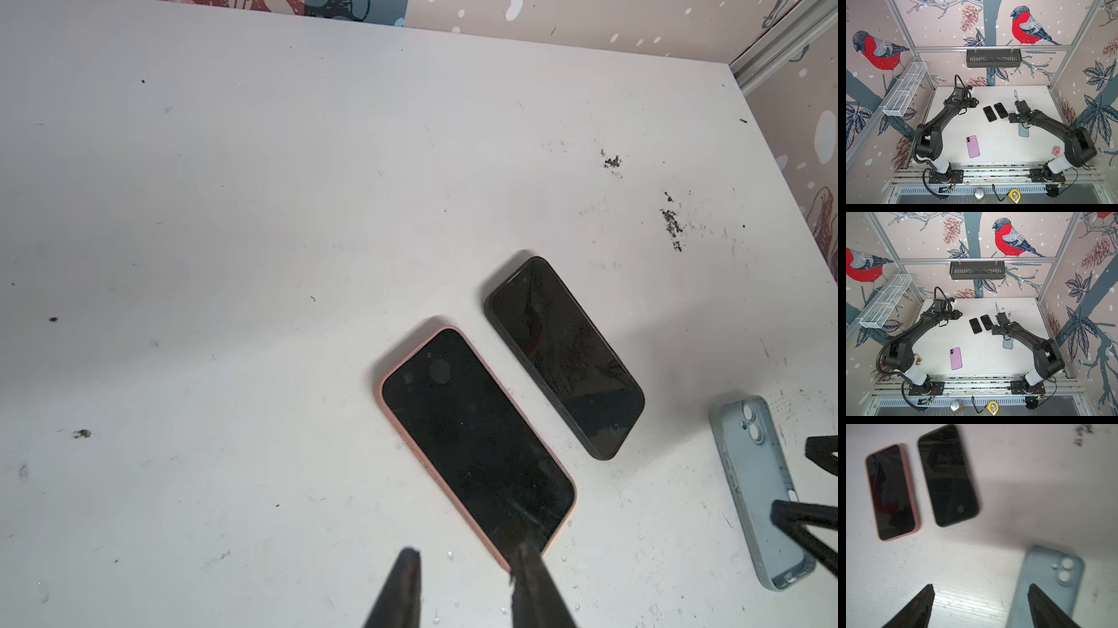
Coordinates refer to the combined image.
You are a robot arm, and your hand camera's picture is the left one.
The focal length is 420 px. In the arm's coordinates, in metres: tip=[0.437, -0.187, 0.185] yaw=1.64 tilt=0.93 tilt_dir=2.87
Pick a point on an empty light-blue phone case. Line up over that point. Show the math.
Empty light-blue phone case: at (757, 498)
Where the gripper would land: (337, 532)
Offset right in the picture ~ 0.368 m
Offset up in the picture ~ 0.019 m
Picture right, in the arm's axes = (cos(yaw), sin(yaw)) = (cos(1.64), sin(1.64)) = (-0.069, 0.998)
Picture up, in the arm's axes = (-sin(yaw), cos(yaw)) = (-0.998, -0.069)
Move = offset right * picture right + offset up * picture up = 0.368 * (-0.069, 0.998) + 0.019 * (-0.998, -0.069) = (-0.044, 0.366) m
Target = tip + move = (0.437, -0.187) + (-0.044, 0.366) = (0.393, 0.179) m
Length of the move = sqrt((-0.044)**2 + 0.366**2) = 0.369 m
Already lined up (within 0.02 m)? 0.369 >= 0.02, so no
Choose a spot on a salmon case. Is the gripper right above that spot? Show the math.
Salmon case: at (476, 444)
Where the gripper would land: (337, 532)
Offset right in the picture ~ 0.080 m
Offset up in the picture ~ 0.048 m
Picture right, in the arm's axes = (cos(yaw), sin(yaw)) = (cos(1.64), sin(1.64)) = (-0.069, 0.998)
Picture up, in the arm's axes = (-sin(yaw), cos(yaw)) = (-0.998, -0.069)
Move = offset right * picture right + offset up * picture up = 0.080 * (-0.069, 0.998) + 0.048 * (-0.998, -0.069) = (-0.053, 0.077) m
Target = tip + move = (0.437, -0.187) + (-0.053, 0.077) = (0.384, -0.110) m
Length of the move = sqrt((-0.053)**2 + 0.077**2) = 0.093 m
Lined up (within 0.02 m)? 0.093 >= 0.02, so no
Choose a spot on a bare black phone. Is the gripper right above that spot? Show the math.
Bare black phone: at (566, 358)
Where the gripper would land: (337, 532)
Offset right in the picture ~ 0.158 m
Offset up in the picture ~ 0.113 m
Picture right, in the arm's axes = (cos(yaw), sin(yaw)) = (cos(1.64), sin(1.64)) = (-0.069, 0.998)
Picture up, in the arm's axes = (-sin(yaw), cos(yaw)) = (-0.998, -0.069)
Move = offset right * picture right + offset up * picture up = 0.158 * (-0.069, 0.998) + 0.113 * (-0.998, -0.069) = (-0.124, 0.150) m
Target = tip + move = (0.437, -0.187) + (-0.124, 0.150) = (0.313, -0.037) m
Length of the move = sqrt((-0.124)**2 + 0.150**2) = 0.195 m
Lined up (within 0.02 m)? 0.195 >= 0.02, so no
